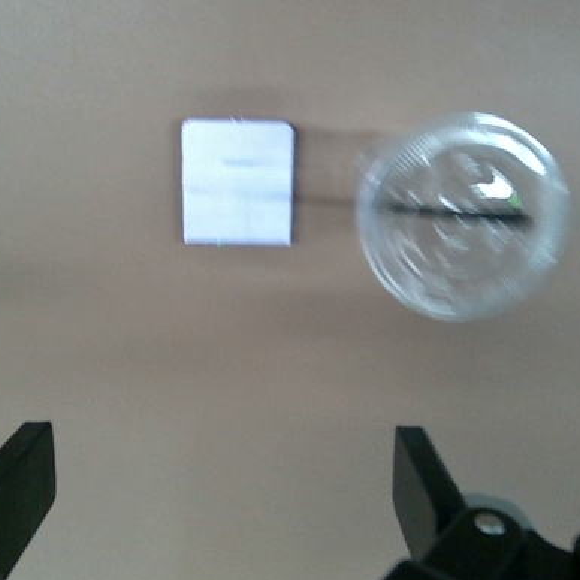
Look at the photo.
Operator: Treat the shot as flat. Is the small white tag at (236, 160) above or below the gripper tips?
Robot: above
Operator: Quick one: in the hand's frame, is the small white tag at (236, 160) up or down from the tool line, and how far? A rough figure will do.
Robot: up 8 cm
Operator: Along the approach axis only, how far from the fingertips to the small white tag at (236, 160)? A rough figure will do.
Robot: 24 cm
